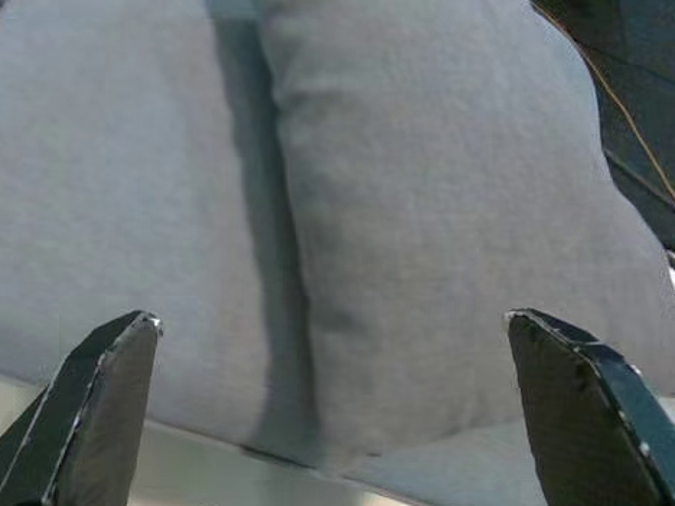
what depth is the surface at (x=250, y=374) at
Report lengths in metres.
I'd estimate 0.388 metres.
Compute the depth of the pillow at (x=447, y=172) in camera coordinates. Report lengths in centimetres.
36.4 centimetres.
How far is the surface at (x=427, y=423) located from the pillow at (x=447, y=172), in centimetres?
I'd say 14.7 centimetres.
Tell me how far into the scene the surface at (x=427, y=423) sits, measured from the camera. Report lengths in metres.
Looks like 0.324 metres.
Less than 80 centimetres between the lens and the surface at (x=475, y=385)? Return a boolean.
True
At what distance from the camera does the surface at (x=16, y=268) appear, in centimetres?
That's 36.2 centimetres.
